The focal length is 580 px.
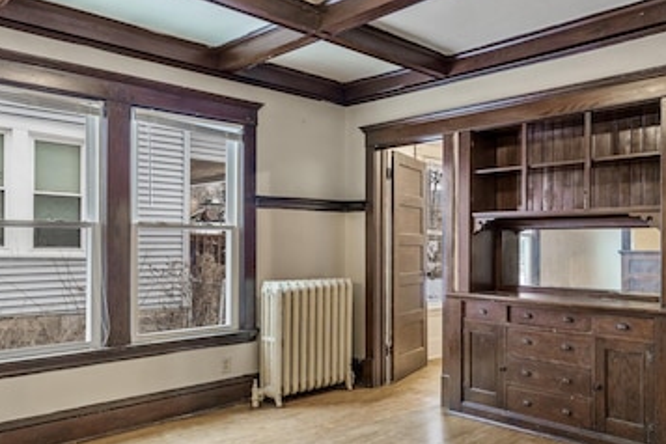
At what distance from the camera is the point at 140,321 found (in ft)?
14.8

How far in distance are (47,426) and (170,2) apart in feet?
8.97

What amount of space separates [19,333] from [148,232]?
39.4 inches

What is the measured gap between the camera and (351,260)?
5.52 m

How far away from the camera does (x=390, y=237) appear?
5268mm

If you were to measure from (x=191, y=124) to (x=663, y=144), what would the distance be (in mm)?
3398

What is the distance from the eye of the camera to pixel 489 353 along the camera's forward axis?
13.6 feet

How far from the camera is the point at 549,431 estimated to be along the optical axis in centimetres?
370

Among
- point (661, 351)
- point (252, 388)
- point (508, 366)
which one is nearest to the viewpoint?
point (661, 351)

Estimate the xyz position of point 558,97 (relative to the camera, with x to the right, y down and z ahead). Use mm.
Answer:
(1547, -853, 3799)

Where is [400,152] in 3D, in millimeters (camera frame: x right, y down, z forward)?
(671, -680, 5635)

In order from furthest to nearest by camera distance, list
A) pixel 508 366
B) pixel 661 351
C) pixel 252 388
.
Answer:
pixel 252 388 > pixel 508 366 > pixel 661 351

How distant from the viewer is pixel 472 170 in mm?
4416

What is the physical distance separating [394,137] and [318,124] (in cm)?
76

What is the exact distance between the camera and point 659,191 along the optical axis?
347 cm

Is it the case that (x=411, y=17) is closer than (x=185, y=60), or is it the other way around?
(x=411, y=17)

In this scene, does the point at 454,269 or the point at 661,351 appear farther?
the point at 454,269

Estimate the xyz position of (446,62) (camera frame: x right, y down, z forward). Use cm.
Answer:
(89, -124, 445)

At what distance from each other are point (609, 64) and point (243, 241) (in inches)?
121

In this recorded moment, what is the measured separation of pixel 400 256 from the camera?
17.7 feet

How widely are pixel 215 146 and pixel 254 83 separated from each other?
2.02ft

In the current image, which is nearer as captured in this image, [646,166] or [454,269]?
[646,166]

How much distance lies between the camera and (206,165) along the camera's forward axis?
491cm
